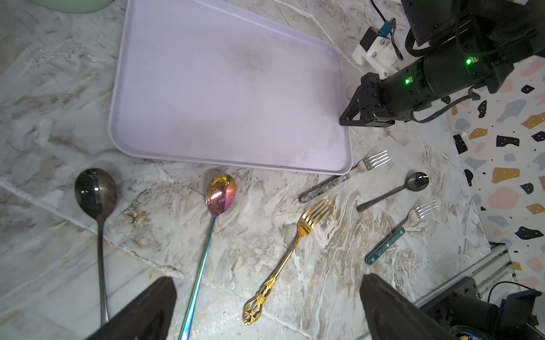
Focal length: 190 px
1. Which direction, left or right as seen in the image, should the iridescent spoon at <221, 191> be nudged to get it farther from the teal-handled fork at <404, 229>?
Left.
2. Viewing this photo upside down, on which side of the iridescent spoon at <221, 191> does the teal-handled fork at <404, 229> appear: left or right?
Left.
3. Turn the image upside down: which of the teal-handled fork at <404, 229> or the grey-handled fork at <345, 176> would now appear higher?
The teal-handled fork.
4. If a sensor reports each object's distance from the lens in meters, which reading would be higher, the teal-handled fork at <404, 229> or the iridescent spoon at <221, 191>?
The teal-handled fork.
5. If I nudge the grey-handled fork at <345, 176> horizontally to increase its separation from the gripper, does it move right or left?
Right.
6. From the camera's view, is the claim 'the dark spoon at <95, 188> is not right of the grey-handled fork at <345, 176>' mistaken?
No.
